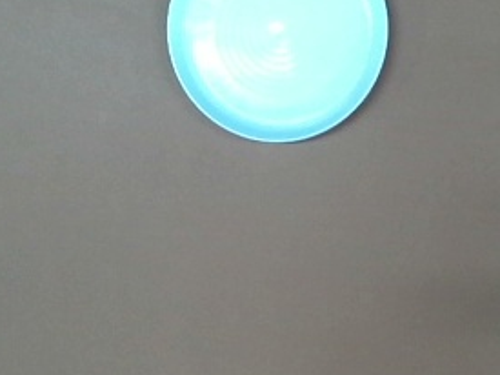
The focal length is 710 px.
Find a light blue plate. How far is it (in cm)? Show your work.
Position in the image: (277, 26)
Edges: (168, 29), (388, 29)
Size in pixels = 388 - 168 = 220 px
Actual size ≈ 18.5 cm
Distance from the camera = focal length · actual size / size in pixels = 710 · 18.5 / 220 = 59.7 cm
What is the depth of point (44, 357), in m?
0.653
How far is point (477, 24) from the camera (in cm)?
59.4
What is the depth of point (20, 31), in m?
0.617
